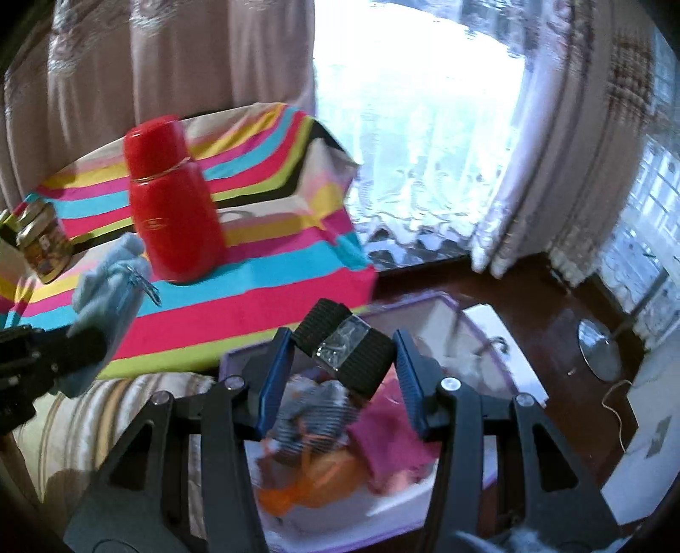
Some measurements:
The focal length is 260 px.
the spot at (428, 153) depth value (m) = 0.878
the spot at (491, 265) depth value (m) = 1.127
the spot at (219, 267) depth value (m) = 0.374
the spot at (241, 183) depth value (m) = 0.570
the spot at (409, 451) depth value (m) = 0.239
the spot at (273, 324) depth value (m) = 0.313
